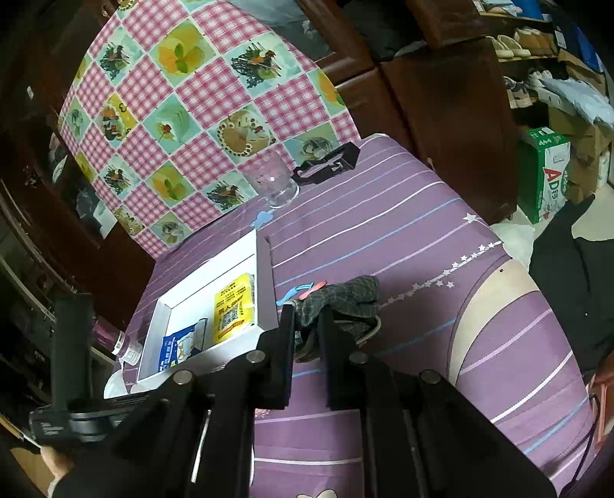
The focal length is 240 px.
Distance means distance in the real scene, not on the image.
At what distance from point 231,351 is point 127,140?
56.5cm

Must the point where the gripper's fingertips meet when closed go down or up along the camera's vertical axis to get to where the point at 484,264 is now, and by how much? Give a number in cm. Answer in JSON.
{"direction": "up", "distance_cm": 2.5}

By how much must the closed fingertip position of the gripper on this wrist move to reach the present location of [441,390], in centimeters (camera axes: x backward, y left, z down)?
(7.4, -4.1, 0.6)

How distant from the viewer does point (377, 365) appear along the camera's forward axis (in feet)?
0.231

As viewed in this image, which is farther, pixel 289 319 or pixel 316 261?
pixel 316 261

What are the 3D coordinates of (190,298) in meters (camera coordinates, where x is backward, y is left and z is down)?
(-0.420, 0.223, 0.091)

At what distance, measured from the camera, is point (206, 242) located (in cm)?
59.0

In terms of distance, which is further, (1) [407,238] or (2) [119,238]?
(2) [119,238]

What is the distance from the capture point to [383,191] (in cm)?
32.3

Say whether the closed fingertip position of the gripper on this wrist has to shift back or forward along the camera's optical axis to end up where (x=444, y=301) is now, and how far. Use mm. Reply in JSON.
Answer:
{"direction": "forward", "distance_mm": 45}

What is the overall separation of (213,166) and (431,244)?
505 millimetres

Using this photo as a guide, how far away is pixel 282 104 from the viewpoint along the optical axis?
1.390ft

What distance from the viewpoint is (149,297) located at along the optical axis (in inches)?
23.24

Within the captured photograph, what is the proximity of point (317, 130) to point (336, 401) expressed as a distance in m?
0.534

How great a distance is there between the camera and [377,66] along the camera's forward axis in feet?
1.277

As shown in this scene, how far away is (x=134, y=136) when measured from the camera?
1.367ft

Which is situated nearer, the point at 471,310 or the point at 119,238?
the point at 471,310

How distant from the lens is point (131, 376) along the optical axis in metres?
0.361

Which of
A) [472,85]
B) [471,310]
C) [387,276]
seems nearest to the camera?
[471,310]

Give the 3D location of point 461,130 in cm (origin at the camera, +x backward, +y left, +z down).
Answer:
(-46.7, -42.4, -32.8)

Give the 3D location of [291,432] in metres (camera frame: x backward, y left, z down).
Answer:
(-0.162, 0.011, 0.157)

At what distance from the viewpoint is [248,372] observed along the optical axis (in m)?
0.068

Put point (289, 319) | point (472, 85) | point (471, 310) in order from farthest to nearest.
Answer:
point (472, 85) → point (471, 310) → point (289, 319)

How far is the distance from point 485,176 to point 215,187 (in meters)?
0.805

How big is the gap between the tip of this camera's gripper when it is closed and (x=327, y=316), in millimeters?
27

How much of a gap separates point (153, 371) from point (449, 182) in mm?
840

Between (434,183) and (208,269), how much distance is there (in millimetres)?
387
